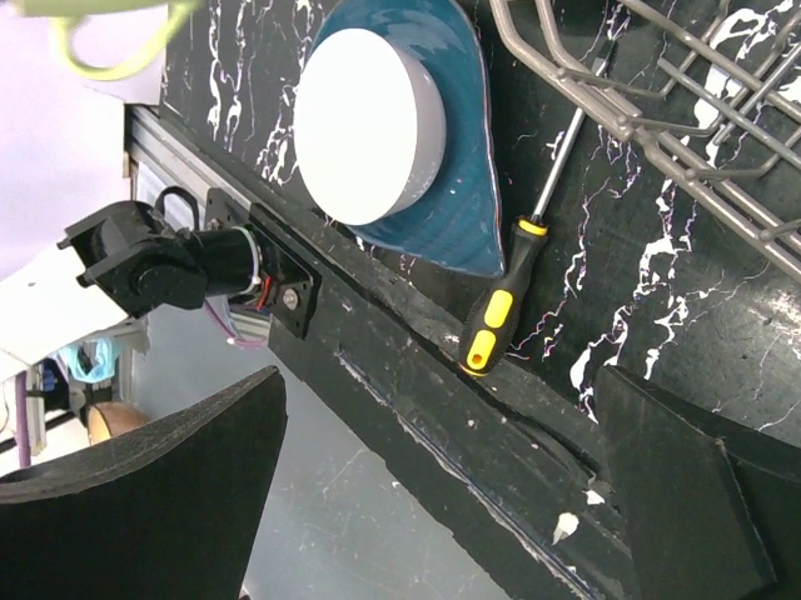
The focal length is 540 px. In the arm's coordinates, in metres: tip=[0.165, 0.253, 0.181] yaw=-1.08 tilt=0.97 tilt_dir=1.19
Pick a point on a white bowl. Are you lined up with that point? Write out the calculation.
White bowl: at (369, 125)
Going straight down, the gripper lands at: (672, 297)
Error right in the picture ~ -0.154 m
Error up in the picture ~ 0.090 m
Picture right, in the arm's axes = (cos(yaw), sin(yaw)) = (cos(-1.08), sin(-1.08)) = (0.471, -0.882)
Picture up, in the arm's axes = (-sin(yaw), cos(yaw)) = (0.882, 0.471)
Move = error right * picture right + error up * picture up = -0.154 * (0.471, -0.882) + 0.090 * (0.882, 0.471) = (0.007, 0.178) m
Target = tip + move = (0.165, 0.253) + (0.007, 0.178) = (0.172, 0.431) m
Length of the move = sqrt(0.007**2 + 0.178**2) = 0.178 m
Lined up (within 0.02 m)? 0.178 >= 0.02, so no
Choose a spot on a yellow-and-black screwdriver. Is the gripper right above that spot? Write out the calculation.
Yellow-and-black screwdriver: at (503, 300)
Going straight down, the gripper lands at: (672, 297)
Error right in the picture ~ -0.087 m
Error up in the picture ~ -0.009 m
Picture right, in the arm's axes = (cos(yaw), sin(yaw)) = (cos(-1.08), sin(-1.08)) = (0.471, -0.882)
Picture up, in the arm's axes = (-sin(yaw), cos(yaw)) = (0.882, 0.471)
Move = error right * picture right + error up * picture up = -0.087 * (0.471, -0.882) + (-0.009) * (0.882, 0.471) = (-0.049, 0.072) m
Target = tip + move = (0.165, 0.253) + (-0.049, 0.072) = (0.116, 0.325) m
Length of the move = sqrt((-0.049)**2 + 0.072**2) = 0.087 m
Lined up (within 0.02 m)? 0.087 >= 0.02, so no
